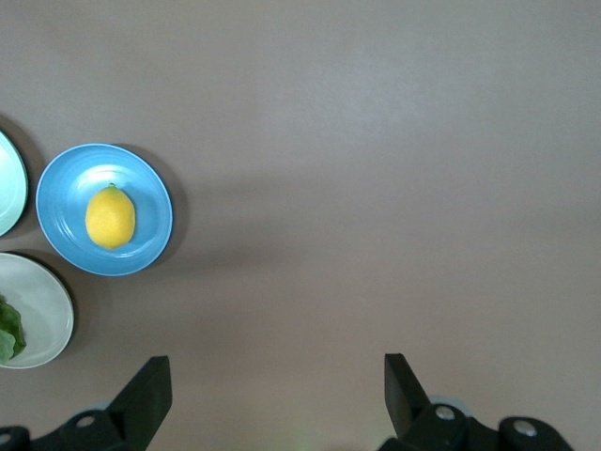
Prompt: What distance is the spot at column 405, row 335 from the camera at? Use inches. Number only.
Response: 23.6

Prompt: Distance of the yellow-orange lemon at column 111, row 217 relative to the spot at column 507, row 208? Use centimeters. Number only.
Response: 57.4

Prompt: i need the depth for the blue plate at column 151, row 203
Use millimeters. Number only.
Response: 536

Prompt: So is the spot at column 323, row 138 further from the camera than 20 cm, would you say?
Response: yes

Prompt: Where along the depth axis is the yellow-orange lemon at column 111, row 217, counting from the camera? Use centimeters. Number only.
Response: 49.1

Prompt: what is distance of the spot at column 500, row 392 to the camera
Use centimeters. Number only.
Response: 62.6

